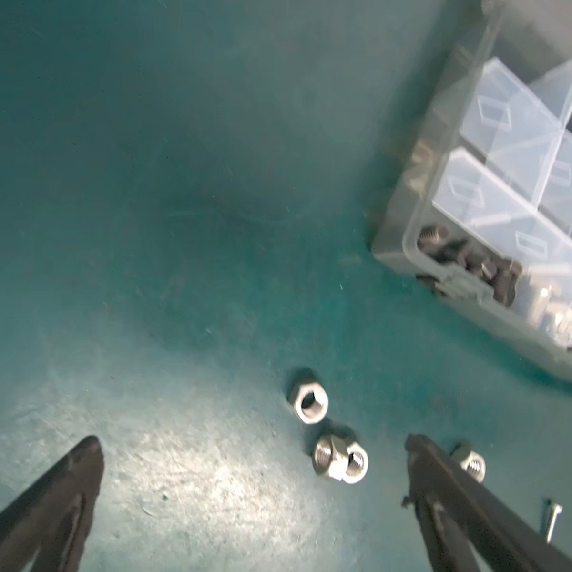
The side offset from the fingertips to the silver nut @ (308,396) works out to 1.6 in right.
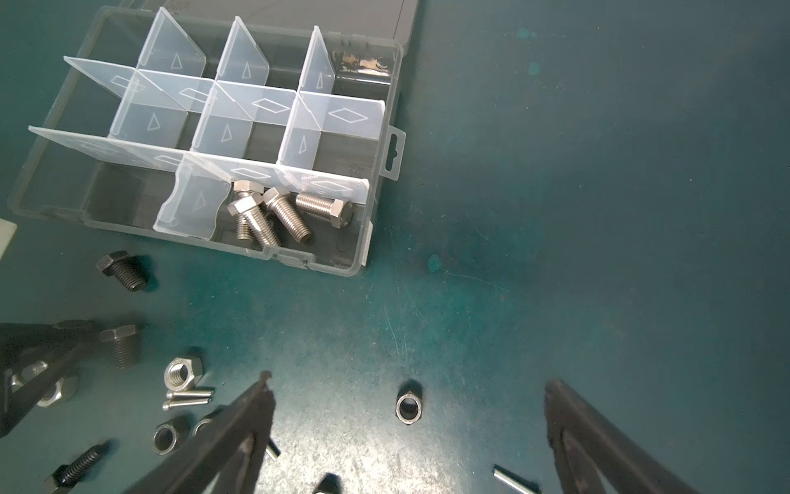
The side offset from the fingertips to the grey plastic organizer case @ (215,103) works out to 6.4 in left.
